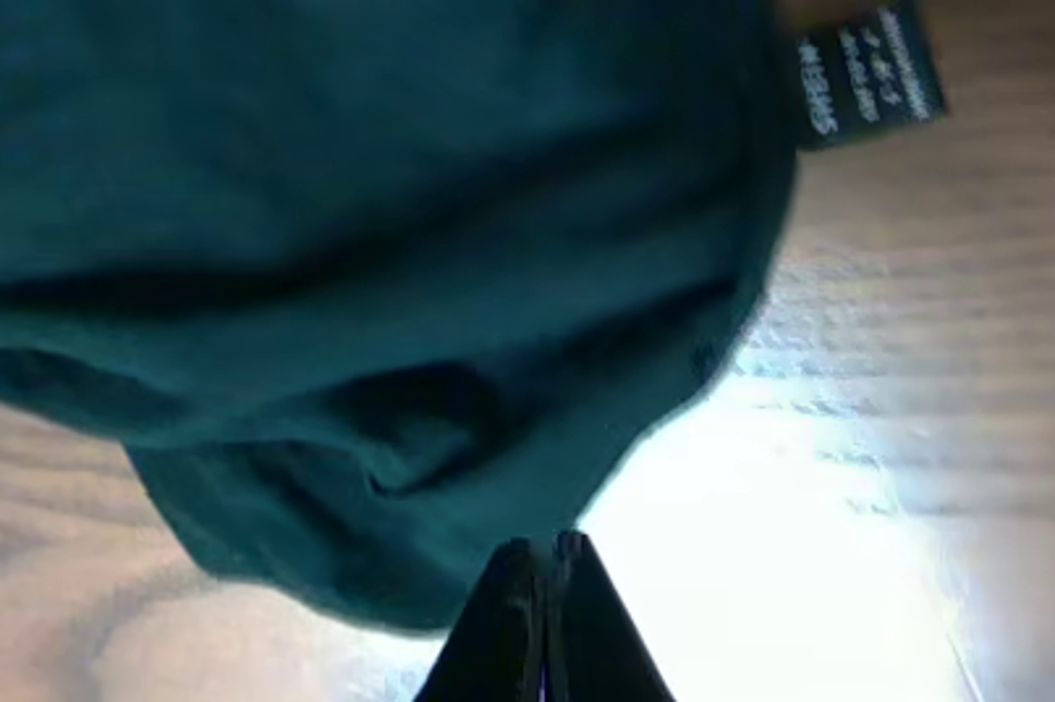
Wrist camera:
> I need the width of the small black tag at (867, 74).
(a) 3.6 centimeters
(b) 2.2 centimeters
(b) 2.2 centimeters
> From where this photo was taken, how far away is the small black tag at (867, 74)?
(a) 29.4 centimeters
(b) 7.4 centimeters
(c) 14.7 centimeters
(c) 14.7 centimeters
